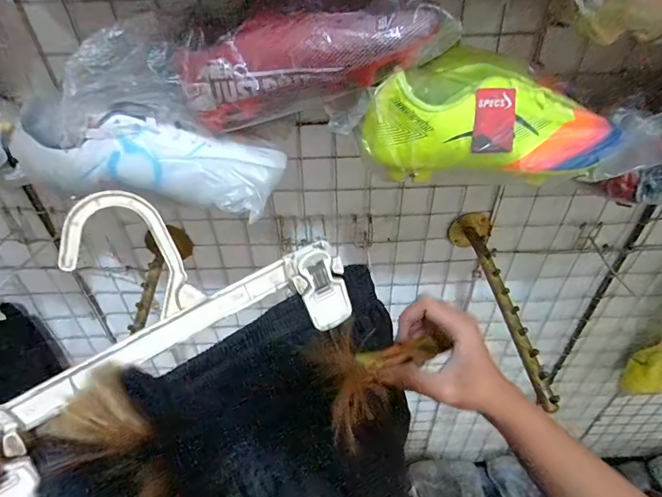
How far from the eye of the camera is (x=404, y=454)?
1158 mm

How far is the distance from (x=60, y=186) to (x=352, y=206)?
385 mm

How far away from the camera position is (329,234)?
663mm

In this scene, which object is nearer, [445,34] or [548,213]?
[445,34]

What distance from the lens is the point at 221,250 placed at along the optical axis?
2.252ft

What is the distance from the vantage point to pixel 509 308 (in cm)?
55.7

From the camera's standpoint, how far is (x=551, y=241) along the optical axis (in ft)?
2.25

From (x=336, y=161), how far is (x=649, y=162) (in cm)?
36.1

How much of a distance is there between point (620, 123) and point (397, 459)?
3.429 ft

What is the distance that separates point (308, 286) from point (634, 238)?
67.4cm

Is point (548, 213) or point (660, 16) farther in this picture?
point (548, 213)

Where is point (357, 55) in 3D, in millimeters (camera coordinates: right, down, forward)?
(22, -157, 329)

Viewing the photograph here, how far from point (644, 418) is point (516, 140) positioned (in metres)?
1.16

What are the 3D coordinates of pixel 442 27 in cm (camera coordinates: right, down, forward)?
(8.9, -17.6, 32.2)

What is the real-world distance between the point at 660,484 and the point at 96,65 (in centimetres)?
162.8

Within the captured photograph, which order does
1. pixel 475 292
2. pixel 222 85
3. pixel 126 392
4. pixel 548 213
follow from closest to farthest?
pixel 126 392
pixel 222 85
pixel 548 213
pixel 475 292

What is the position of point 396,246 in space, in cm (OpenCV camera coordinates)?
(11.2, -0.3, 69.3)

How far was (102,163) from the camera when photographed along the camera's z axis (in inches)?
14.48

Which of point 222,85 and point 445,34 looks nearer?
point 445,34

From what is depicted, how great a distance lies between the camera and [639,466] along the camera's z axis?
1162 millimetres

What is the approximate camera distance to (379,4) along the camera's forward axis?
33.1 cm

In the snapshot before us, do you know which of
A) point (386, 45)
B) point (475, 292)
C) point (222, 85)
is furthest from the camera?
point (475, 292)

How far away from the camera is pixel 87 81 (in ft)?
1.12
